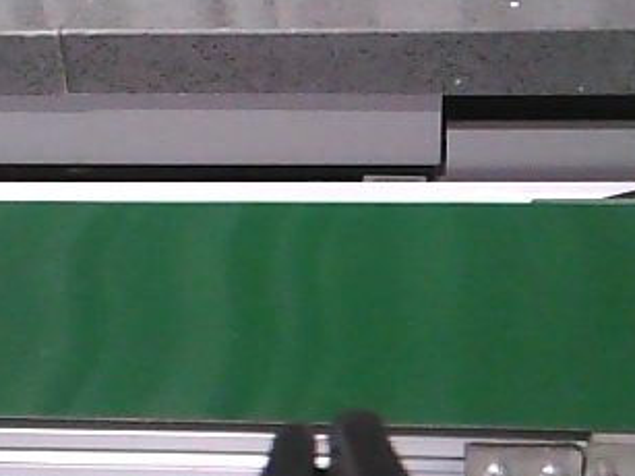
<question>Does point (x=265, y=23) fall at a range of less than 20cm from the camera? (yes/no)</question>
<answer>no</answer>
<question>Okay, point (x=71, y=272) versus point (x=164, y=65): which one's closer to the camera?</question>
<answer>point (x=71, y=272)</answer>
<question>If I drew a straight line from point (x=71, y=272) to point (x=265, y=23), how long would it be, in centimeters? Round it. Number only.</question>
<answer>25</answer>
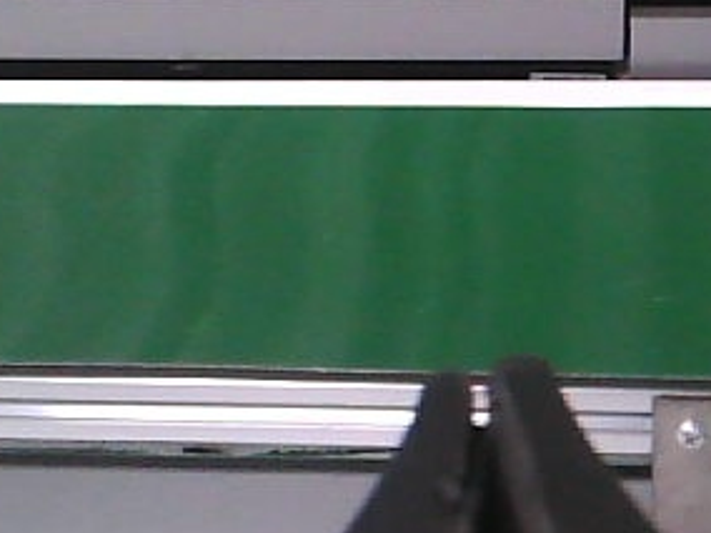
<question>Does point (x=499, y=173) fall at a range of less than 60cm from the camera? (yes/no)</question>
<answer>yes</answer>
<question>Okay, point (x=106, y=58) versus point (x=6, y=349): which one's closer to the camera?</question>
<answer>point (x=6, y=349)</answer>
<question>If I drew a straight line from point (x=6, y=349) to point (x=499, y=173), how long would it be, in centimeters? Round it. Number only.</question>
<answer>15</answer>
